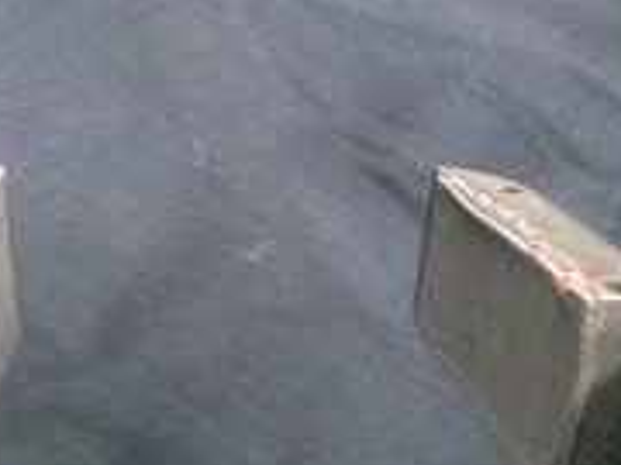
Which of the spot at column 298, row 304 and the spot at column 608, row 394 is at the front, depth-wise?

spot at column 608, row 394

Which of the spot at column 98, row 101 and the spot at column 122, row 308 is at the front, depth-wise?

spot at column 122, row 308

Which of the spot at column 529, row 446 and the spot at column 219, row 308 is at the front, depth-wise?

spot at column 529, row 446

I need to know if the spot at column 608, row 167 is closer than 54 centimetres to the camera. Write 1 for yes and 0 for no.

1

